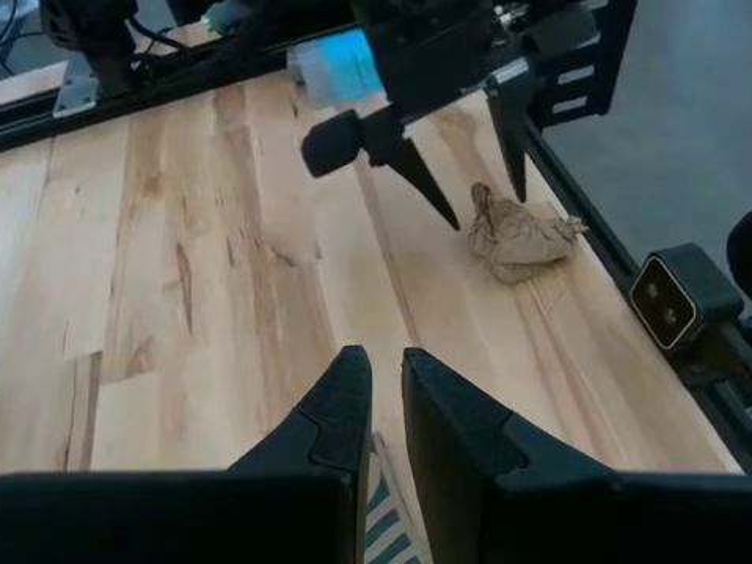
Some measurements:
<question>How much more must the gripper move forward for its fingers to be level with the striped scrap at (386, 525)?
Options: 2.2 inches | 4.0 inches</question>
<answer>4.0 inches</answer>
